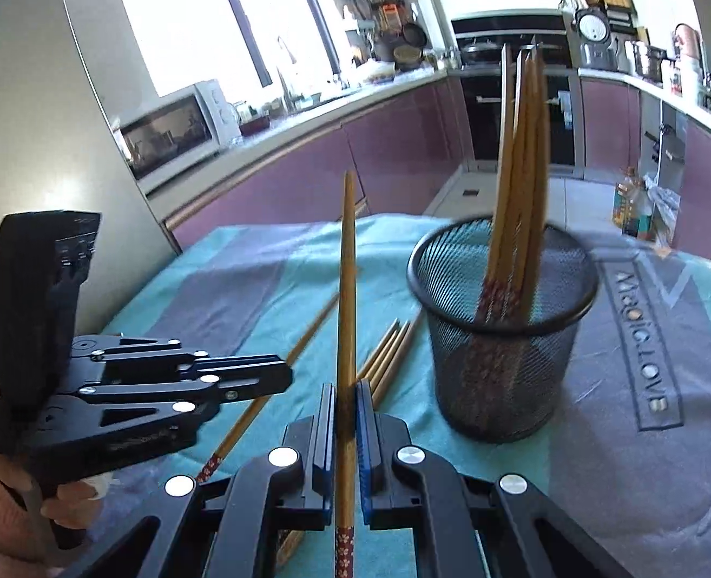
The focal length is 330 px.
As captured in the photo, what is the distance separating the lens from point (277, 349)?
10.87 inches

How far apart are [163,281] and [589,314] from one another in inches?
21.45

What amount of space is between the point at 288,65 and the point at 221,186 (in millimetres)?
1047

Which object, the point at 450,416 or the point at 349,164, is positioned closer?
the point at 450,416

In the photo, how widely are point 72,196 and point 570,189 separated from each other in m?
2.522

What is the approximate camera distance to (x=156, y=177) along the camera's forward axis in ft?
2.573

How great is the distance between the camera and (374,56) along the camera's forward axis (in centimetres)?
211.1

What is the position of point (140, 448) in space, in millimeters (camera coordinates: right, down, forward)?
(-78, 56, 91)

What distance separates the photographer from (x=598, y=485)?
12.3 cm

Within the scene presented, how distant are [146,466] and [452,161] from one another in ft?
8.167

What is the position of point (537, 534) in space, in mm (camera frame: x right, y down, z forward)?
(41, 53, 50)

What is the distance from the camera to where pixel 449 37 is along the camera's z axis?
2.113 m

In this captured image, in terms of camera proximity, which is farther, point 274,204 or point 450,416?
point 274,204

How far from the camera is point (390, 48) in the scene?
89.35 inches

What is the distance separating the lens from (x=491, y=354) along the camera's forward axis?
0.132 metres

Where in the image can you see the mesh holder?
(502,348)

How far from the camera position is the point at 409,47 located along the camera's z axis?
2263mm

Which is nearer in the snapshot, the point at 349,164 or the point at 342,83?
the point at 349,164
